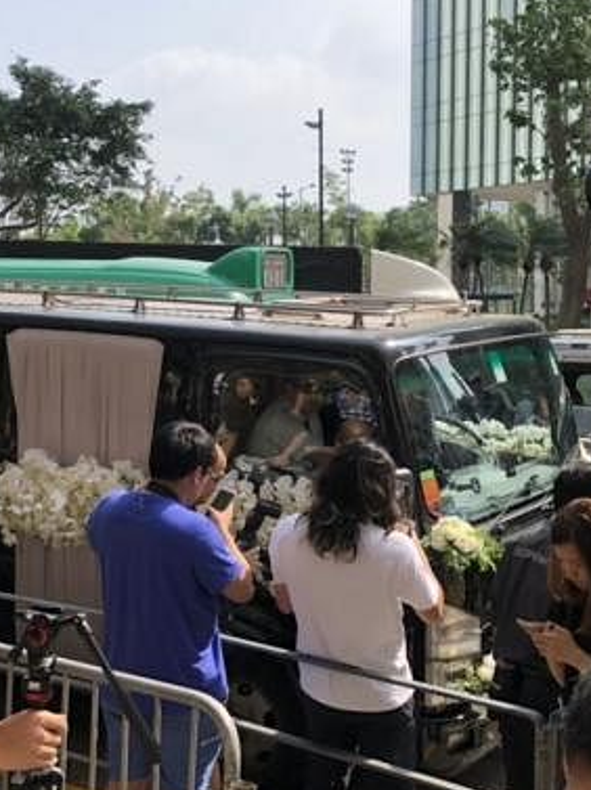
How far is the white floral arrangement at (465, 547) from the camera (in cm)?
599.6
